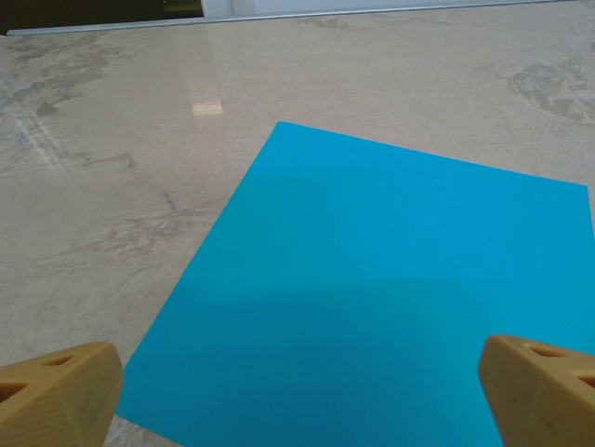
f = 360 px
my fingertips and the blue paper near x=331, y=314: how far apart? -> 77 mm.
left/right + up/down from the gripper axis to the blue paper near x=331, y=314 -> Right: 16 mm, down: 41 mm.
